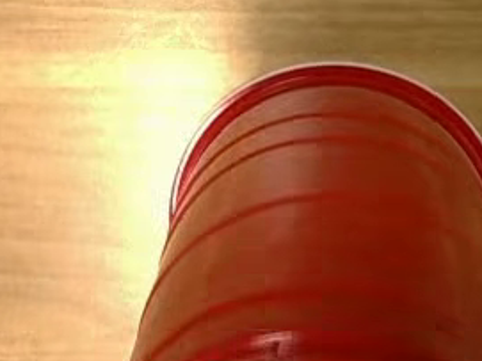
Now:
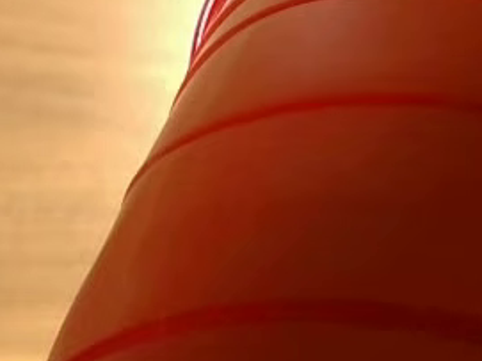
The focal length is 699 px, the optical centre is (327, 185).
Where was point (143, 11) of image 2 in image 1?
[82, 198]
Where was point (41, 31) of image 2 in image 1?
out of view
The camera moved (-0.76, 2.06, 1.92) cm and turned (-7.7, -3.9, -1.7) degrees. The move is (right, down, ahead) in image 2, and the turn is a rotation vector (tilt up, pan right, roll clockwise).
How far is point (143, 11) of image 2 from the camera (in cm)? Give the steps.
Same point in image 1: (82, 198)
Lens distortion: small
Without the rotation = (82, 198) rotated by (7.7, 3.9, 1.7) degrees = (134, 98)
Shift in y = 98 - 11 = 87 px
Pixels from centre = 98 - 185 = -87 px
Depth = (focal length * move down - pixels from centre * move ahead) / shift = (699 * 2.06 - (-87) * 1.92) / 87 = (1439.94 - (-167.04)) / 87 = 1606.98 / 87 = 18.5 cm
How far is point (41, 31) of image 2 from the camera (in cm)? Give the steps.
Same point in image 1: out of view, so can't triangulate
Estimated depth ≈ 18.7 cm
